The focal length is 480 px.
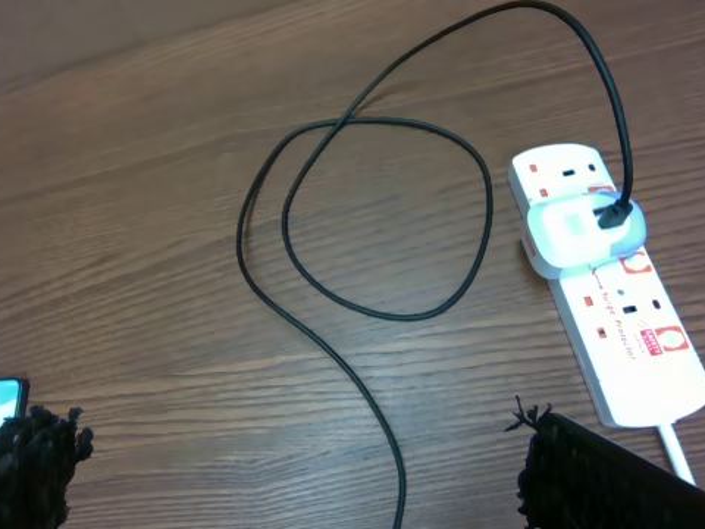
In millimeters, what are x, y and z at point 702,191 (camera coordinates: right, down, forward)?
(262, -55, 384)

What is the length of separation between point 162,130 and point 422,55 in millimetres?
266

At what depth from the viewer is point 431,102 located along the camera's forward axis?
441 mm

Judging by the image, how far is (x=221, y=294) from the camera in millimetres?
395

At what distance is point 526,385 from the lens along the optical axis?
0.347m

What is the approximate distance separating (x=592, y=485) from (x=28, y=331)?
46.2 cm

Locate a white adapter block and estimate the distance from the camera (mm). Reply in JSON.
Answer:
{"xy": [580, 232], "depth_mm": 322}

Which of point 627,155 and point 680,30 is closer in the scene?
point 627,155

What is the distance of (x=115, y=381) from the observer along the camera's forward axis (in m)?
0.377

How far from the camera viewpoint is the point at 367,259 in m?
0.393

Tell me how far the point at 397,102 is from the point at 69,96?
1.186ft

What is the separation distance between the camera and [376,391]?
0.356 metres

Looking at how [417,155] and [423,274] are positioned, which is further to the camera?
[417,155]

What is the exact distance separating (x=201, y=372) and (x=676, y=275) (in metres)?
0.361

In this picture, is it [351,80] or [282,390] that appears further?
[351,80]

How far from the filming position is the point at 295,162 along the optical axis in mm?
433

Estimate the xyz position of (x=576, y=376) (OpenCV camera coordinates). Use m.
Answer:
(0.154, 0.078, 0.346)

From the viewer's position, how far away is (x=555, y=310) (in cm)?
36.3
